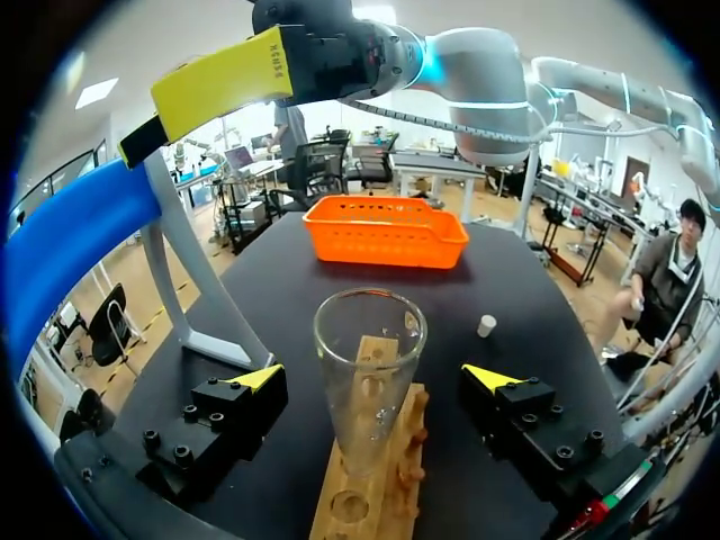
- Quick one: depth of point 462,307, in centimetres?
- 34.8 centimetres.
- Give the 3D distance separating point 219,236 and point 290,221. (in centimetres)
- 240.3 centimetres.
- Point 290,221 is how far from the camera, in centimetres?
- 62.3 centimetres.
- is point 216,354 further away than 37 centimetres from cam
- No.
